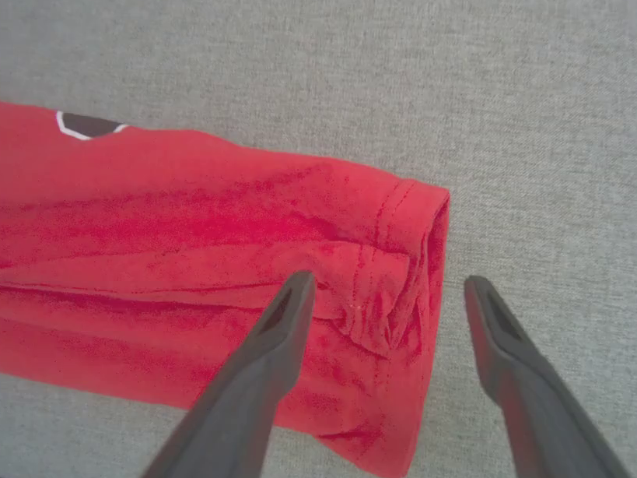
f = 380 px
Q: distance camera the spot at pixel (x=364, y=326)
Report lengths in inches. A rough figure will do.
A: 5 inches
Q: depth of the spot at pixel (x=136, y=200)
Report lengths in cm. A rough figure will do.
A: 17 centimeters
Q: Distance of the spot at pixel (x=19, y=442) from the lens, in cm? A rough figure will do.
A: 19 centimeters
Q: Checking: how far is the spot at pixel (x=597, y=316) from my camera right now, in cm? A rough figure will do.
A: 13 centimeters
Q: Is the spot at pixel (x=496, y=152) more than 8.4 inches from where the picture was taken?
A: no
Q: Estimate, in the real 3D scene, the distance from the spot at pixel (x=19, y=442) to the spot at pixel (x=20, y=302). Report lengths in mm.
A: 70 millimeters
